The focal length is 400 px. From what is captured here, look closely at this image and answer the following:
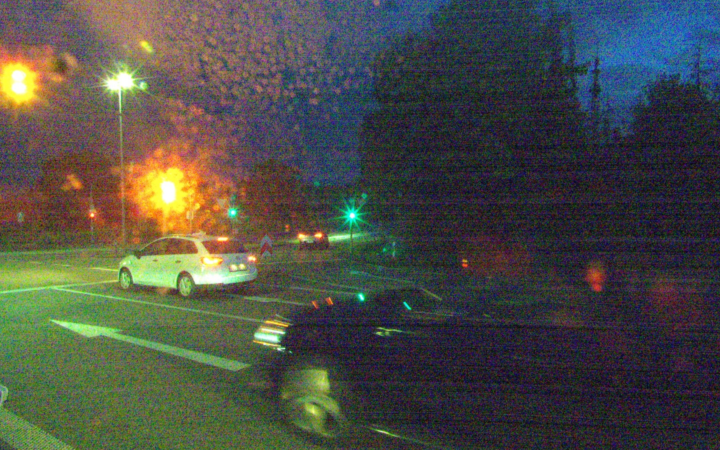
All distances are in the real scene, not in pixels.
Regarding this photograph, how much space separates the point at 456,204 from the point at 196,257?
15.8 meters

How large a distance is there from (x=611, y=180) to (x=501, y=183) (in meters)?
4.51

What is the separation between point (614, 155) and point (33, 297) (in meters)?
20.0

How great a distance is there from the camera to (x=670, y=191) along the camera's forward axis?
15.7m

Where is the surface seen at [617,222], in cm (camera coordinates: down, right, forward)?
(-11, 994, 1543)

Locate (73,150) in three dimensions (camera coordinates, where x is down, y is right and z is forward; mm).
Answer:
(-8749, -35079, 49991)

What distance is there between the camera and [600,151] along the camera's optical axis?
634 inches

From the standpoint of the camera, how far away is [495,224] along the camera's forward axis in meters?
19.4

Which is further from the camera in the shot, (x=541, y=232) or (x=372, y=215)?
(x=372, y=215)

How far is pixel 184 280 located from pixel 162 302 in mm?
721

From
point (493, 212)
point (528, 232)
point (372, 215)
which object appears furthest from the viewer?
point (372, 215)

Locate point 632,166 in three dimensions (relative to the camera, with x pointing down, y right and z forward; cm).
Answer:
(-228, 1098, 1616)

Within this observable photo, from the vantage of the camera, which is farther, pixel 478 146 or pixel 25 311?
pixel 478 146

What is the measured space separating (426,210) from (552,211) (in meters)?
9.41

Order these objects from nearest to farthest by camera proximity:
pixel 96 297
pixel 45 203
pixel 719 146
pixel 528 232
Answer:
1. pixel 96 297
2. pixel 719 146
3. pixel 528 232
4. pixel 45 203

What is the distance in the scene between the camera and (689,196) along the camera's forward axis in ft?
45.7

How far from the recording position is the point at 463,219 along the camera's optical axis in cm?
2048

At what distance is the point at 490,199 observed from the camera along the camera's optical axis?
1861 cm

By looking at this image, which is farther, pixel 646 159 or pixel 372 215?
pixel 372 215

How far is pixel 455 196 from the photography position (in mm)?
20410

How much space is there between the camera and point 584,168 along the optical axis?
698 inches

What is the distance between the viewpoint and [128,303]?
852 centimetres

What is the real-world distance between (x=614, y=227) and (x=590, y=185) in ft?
6.21
